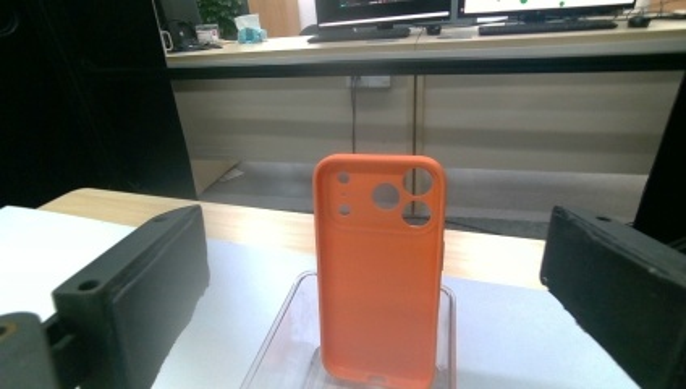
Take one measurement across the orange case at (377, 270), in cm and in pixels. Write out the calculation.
Actual size ~ 7.6 cm
Edge pixels: (317, 270), (440, 270)
Apparent size = 440 - 317 = 123 px
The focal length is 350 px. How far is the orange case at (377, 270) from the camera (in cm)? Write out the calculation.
Distance = focal length * actual size / apparent size = 350 * 7.6 / 123 = 21.6 cm
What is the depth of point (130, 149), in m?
1.411
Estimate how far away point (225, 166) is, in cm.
220.3
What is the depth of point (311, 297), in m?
0.311
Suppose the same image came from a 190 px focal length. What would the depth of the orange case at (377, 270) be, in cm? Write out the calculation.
Distance = focal length * actual size / apparent size = 190 * 7.6 / 123 = 11.7 cm
